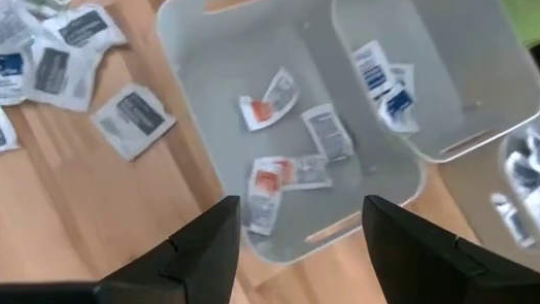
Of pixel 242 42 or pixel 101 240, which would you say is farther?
pixel 242 42

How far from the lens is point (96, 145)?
0.27m

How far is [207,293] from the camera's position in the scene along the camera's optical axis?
0.07m

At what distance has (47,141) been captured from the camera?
10.52 inches

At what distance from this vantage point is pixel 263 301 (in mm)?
281

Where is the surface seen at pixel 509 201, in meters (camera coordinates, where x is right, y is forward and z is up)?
(0.193, 0.263, -0.040)

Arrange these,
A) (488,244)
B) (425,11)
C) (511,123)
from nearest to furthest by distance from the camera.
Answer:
(511,123) → (488,244) → (425,11)

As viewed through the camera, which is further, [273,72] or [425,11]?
[425,11]

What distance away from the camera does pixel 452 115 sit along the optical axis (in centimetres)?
34.0

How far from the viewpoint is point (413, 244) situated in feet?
0.24

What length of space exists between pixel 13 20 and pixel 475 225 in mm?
451

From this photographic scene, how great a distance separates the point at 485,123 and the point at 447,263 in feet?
0.98

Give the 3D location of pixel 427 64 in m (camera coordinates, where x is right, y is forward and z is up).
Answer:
(0.165, 0.344, 0.092)

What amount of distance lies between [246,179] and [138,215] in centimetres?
9.3

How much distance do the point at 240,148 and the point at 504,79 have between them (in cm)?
24.3

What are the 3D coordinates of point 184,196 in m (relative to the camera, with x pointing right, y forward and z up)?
(-0.072, 0.282, -0.037)

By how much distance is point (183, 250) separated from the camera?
0.07m

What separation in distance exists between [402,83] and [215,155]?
7.35 inches

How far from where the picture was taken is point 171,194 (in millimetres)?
280

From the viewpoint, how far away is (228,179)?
28.6 centimetres

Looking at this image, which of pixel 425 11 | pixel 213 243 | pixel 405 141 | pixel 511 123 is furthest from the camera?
pixel 425 11

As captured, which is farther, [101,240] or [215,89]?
[215,89]

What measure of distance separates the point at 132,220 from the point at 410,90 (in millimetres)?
284
